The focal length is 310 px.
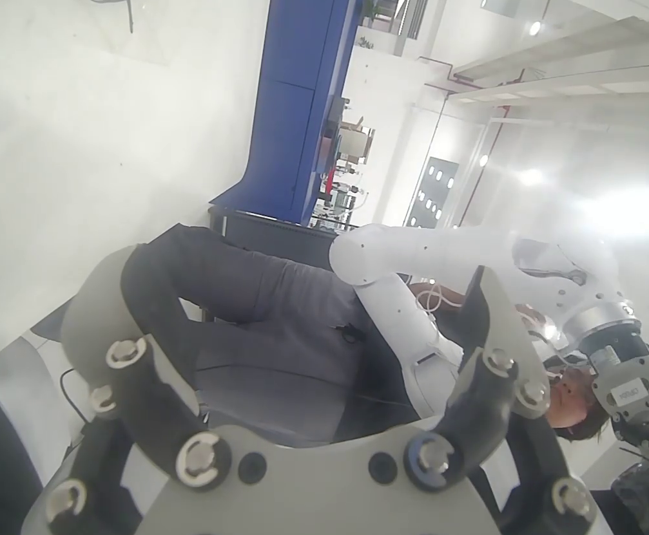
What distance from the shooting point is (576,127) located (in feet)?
17.86

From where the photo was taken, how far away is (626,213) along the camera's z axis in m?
4.49

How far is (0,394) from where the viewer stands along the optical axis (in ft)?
1.67

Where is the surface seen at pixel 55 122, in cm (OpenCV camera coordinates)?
(-17.7, -9.5, 18.8)

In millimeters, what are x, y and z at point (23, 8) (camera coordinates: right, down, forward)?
(-164, -140, 143)

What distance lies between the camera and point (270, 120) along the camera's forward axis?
67.8cm

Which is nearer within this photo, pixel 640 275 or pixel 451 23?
pixel 640 275

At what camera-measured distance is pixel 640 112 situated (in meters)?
4.42

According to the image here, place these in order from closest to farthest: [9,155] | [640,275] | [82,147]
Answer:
[9,155] < [82,147] < [640,275]

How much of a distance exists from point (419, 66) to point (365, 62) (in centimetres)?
125.9

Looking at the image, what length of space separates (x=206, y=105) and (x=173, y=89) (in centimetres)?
9.5

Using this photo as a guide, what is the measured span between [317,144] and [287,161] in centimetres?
8.0

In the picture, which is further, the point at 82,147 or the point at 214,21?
the point at 214,21

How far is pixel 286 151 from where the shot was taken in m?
0.71

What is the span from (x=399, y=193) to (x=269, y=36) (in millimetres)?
7735

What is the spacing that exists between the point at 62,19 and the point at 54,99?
4.9cm

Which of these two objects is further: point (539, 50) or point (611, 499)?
point (539, 50)

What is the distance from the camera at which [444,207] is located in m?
7.85

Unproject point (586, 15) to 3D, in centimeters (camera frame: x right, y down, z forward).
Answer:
(437.5, -420.2, 452.9)

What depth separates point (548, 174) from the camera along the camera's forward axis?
229.43 inches

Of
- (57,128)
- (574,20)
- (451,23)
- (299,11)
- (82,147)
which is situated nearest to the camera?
(57,128)

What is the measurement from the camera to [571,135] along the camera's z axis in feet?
18.15

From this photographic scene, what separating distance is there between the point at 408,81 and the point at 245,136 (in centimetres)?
796.6
